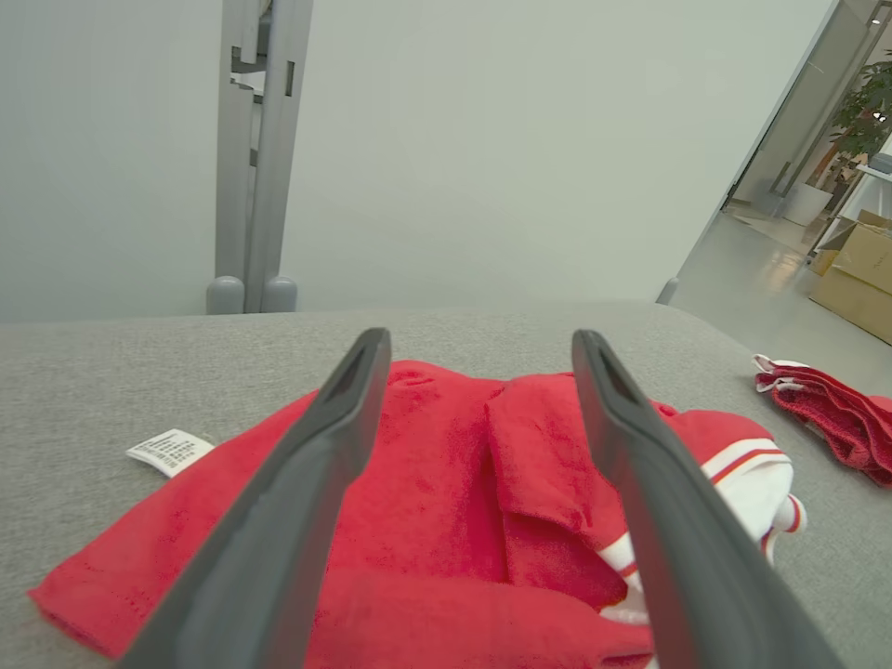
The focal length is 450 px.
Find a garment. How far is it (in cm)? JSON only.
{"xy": [873, 433], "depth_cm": 36.5}
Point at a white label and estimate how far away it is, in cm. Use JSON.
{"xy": [167, 452], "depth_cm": 20.3}
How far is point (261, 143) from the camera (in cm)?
50.5
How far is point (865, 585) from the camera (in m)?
0.270
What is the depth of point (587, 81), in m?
0.673
